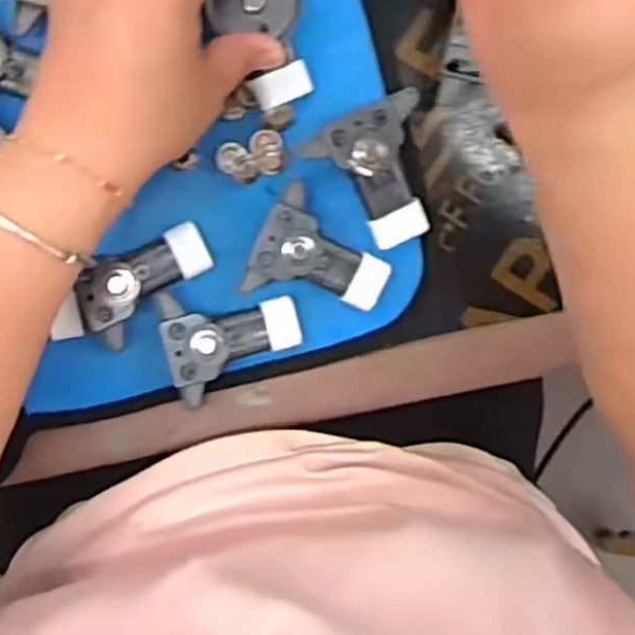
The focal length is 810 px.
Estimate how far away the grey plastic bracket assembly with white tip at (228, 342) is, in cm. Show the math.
Edge pixels: (161, 342), (302, 342)
True size: about 6.8 cm
Size in pixels = 302 - 161 = 141 px
Distance from the camera = focal length * true size / size in pixels = 810 * 6.8 / 141 = 39.1 cm
